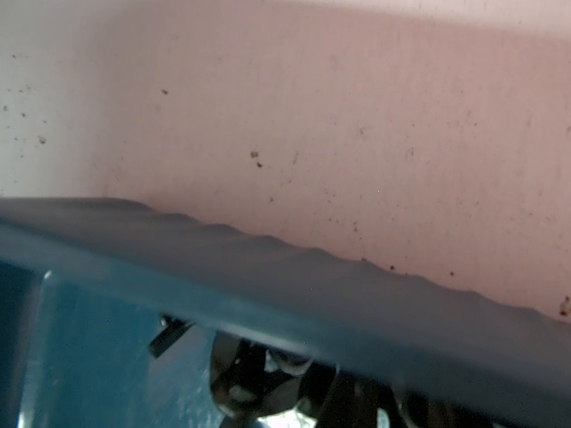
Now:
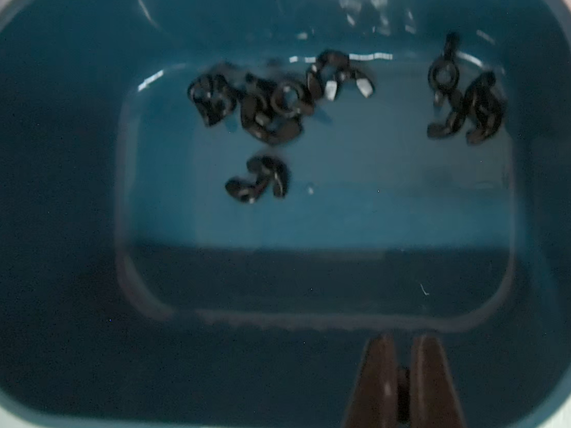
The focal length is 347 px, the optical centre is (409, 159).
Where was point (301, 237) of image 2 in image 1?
out of view
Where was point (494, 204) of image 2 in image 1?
out of view
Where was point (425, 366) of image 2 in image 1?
on the gripper
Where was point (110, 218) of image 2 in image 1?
out of view
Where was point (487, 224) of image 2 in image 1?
out of view
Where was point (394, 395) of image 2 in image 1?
on the gripper
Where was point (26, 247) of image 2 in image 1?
out of view
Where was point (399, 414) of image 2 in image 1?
on the gripper
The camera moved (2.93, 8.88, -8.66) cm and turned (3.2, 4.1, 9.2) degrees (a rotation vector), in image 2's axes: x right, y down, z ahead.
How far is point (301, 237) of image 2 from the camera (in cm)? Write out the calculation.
Match in image 1: out of view, so can't triangulate
Depth by eye ≈ 19.3 cm
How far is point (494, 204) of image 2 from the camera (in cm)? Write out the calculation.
Match in image 1: out of view, so can't triangulate
Depth by eye ≈ 18.3 cm
